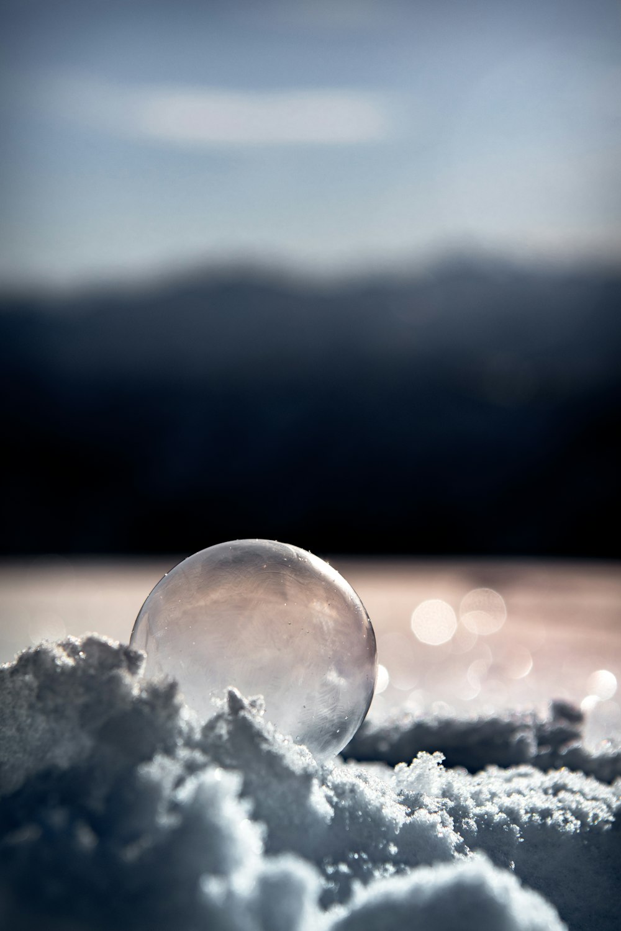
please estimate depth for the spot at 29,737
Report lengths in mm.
245
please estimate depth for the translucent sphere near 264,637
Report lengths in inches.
10.8
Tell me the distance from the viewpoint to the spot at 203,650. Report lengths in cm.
27.2
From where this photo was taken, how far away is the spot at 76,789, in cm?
23.0
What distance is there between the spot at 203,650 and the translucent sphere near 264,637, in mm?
12
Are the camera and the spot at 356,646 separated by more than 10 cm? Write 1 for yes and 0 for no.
1
